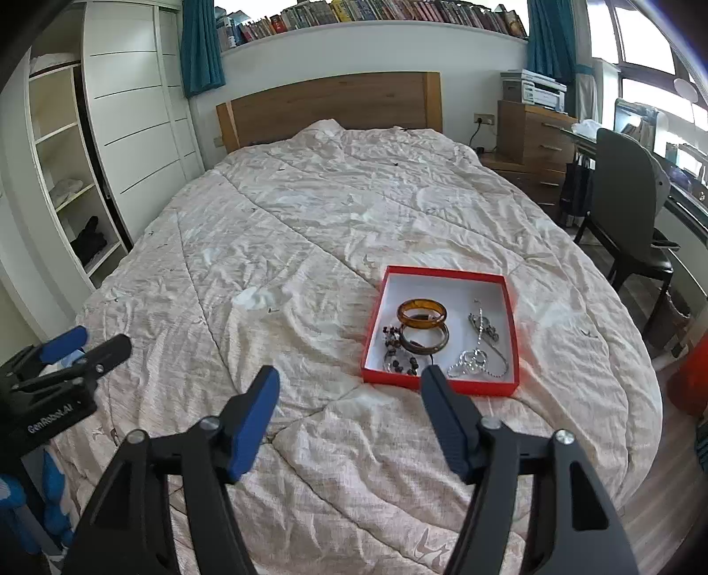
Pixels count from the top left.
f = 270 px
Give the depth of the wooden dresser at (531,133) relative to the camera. It's 118.3 cm away.
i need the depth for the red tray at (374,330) I'd estimate 37.8 cm.
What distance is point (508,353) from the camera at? I'd say 33.5 cm.
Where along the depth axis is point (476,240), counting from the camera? Close to 54.4 cm.
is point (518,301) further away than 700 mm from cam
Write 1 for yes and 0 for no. 0
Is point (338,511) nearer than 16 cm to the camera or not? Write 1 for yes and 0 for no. 0
